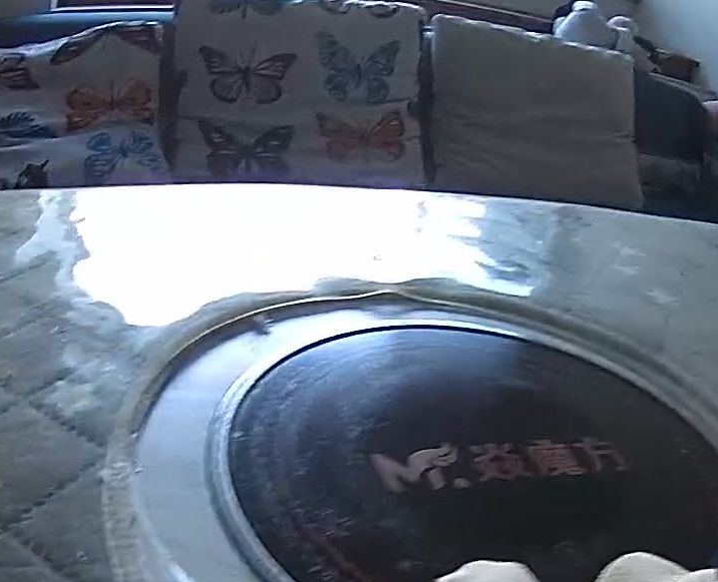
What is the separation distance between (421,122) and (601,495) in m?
1.672

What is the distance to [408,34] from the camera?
1.797m

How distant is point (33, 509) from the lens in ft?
0.760

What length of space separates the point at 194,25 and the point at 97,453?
5.238 ft

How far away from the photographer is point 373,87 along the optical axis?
1786 mm

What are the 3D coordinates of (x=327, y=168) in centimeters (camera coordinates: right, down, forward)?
(-7.5, -29.2, 175.4)

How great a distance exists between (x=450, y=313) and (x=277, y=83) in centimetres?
141.7

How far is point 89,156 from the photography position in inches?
60.23

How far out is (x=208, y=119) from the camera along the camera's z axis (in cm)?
169.7

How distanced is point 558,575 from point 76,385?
0.211 meters

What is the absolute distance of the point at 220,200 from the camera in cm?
53.7

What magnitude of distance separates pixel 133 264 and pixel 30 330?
9.0 centimetres

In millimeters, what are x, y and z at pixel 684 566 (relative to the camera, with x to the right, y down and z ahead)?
(124, 100, 249)

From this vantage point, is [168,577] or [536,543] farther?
[536,543]

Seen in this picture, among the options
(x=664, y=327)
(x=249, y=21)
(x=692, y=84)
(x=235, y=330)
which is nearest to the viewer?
(x=235, y=330)

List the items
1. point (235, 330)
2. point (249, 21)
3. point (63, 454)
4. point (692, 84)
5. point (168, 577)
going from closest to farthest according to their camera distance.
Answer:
point (168, 577) < point (63, 454) < point (235, 330) < point (249, 21) < point (692, 84)

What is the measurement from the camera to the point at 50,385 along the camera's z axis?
301 mm

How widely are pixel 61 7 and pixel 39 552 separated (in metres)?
2.031

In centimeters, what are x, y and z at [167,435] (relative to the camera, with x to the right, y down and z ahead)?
(-7.5, 5.4, 28.2)

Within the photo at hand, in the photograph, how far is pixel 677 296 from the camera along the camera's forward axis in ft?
1.645

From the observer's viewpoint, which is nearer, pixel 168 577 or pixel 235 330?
pixel 168 577

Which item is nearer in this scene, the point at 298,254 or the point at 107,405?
the point at 107,405

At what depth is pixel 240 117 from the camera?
170.5cm
